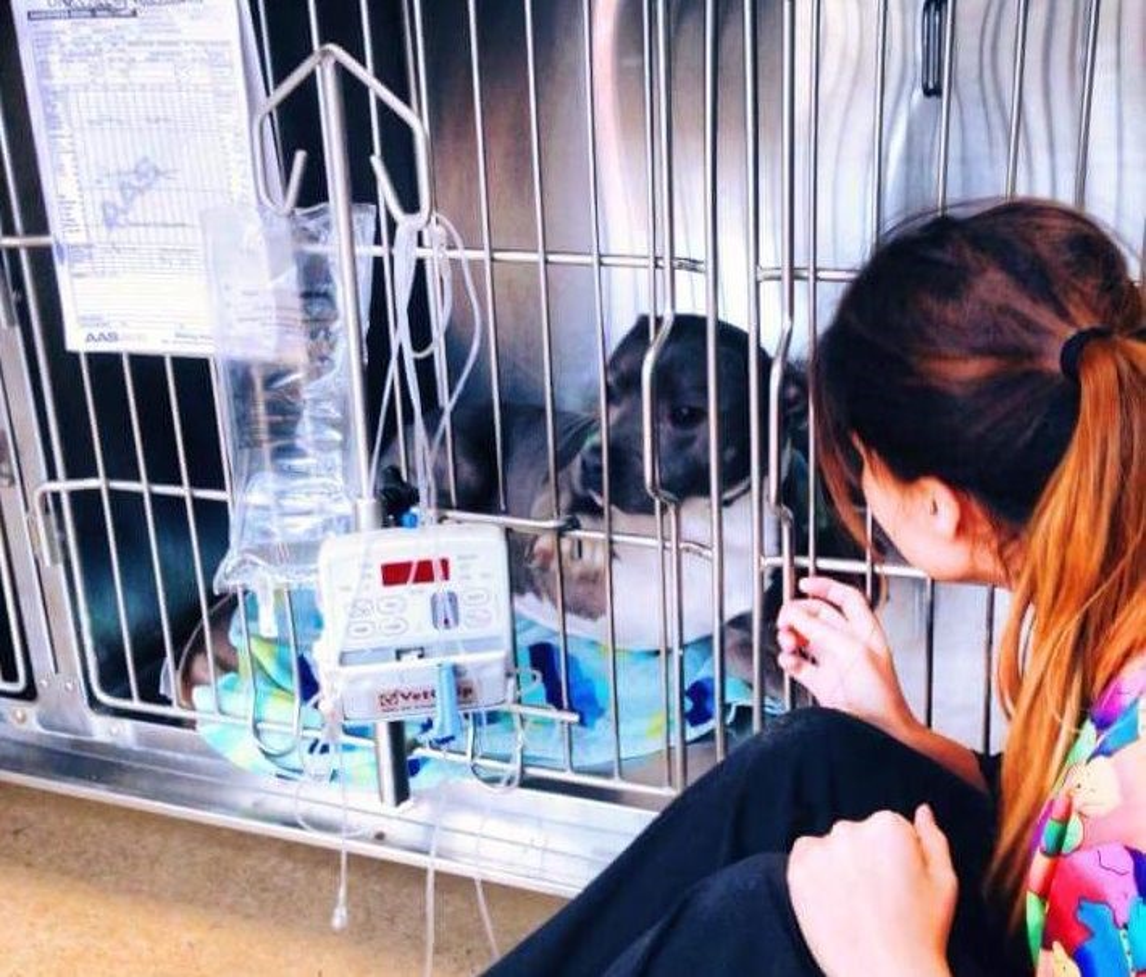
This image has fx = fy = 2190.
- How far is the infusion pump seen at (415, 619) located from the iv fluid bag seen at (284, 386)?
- 0.29 meters
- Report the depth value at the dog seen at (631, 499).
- 1.98 meters
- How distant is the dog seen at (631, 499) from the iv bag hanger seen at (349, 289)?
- 0.44 meters
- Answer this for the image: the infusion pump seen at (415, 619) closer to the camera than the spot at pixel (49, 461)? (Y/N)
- Y
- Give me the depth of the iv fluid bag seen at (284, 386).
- 1.87 meters
